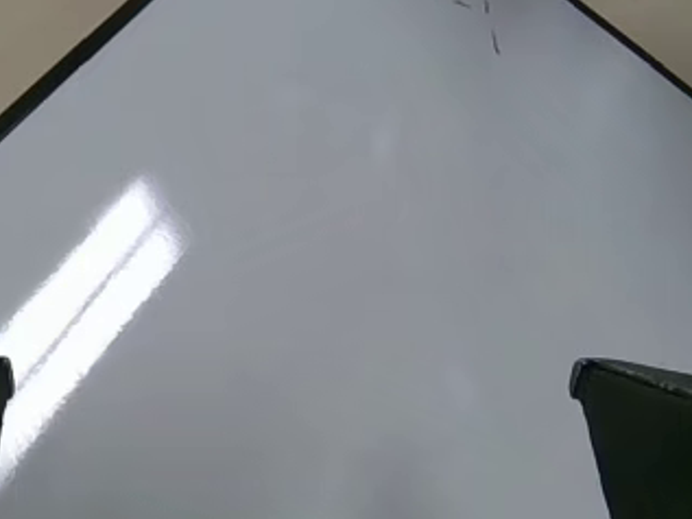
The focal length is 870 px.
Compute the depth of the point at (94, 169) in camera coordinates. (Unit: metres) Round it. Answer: About 0.20 m.
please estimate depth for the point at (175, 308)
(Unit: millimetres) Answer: About 190 mm.
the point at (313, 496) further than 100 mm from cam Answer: Yes.
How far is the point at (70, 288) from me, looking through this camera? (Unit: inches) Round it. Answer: About 7 in.
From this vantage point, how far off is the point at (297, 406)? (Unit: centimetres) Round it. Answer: About 19 cm.
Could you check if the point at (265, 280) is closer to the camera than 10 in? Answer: Yes.
